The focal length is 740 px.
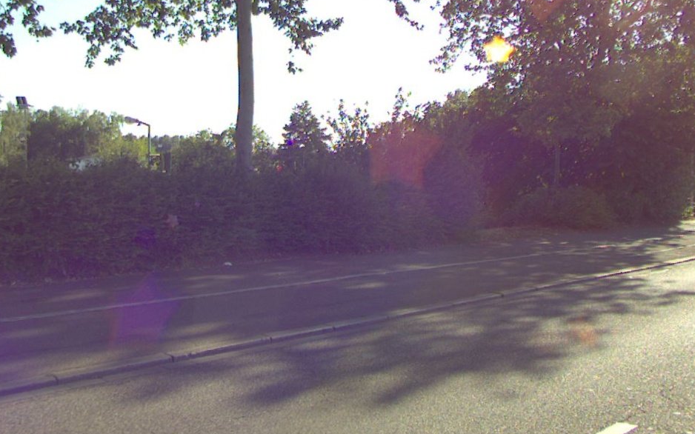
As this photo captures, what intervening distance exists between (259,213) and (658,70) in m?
19.5

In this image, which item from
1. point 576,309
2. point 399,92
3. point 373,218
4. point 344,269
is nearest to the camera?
point 576,309

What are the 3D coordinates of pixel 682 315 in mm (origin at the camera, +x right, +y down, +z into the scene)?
(3740, 1065, 9244)

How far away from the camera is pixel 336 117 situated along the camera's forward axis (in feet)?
57.6

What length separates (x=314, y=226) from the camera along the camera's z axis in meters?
13.9

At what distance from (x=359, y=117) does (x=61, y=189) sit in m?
8.45

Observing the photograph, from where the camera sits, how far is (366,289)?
10204mm

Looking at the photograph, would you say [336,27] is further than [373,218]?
Yes

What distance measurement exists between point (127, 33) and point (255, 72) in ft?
11.7

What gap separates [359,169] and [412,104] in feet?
7.93

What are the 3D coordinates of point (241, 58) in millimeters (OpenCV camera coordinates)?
(-2033, -2940, 13932)

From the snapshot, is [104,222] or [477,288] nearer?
[104,222]

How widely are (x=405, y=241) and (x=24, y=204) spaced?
8.79 meters

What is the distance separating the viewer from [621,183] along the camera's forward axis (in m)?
28.0

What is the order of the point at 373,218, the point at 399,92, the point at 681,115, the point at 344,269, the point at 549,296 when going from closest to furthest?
the point at 549,296, the point at 344,269, the point at 373,218, the point at 399,92, the point at 681,115

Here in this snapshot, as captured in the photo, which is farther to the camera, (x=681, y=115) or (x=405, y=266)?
(x=681, y=115)

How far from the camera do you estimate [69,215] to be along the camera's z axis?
32.1 feet

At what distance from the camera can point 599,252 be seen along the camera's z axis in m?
16.6

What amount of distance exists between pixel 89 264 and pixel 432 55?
22.2m

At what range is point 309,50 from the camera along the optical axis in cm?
1827

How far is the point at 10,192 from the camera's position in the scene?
950 centimetres

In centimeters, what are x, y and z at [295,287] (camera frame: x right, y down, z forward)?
(-72, 91, 994)

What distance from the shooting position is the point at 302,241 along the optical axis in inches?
533
